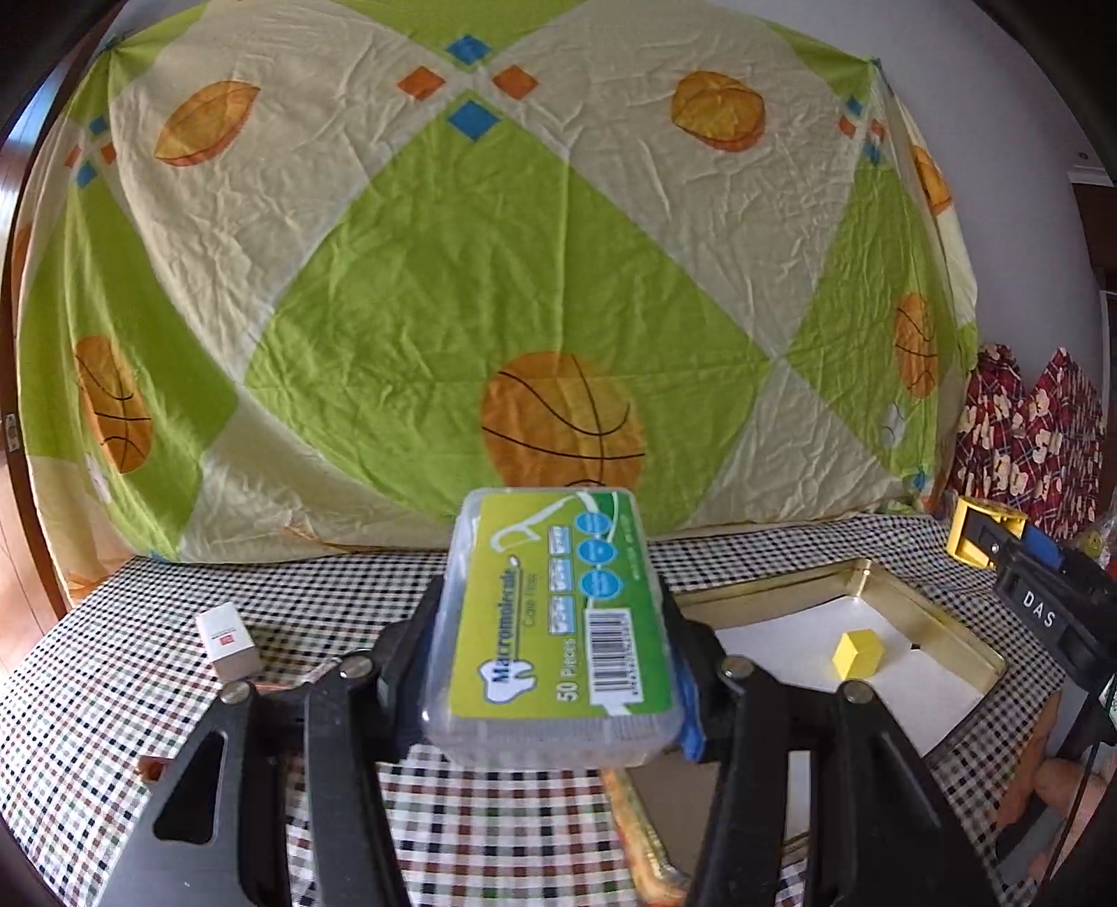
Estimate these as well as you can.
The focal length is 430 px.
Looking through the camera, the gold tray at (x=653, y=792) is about 17.7 centimeters away.
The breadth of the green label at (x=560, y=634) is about 4.3 centimeters.
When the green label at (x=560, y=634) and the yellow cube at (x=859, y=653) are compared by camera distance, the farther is the yellow cube.
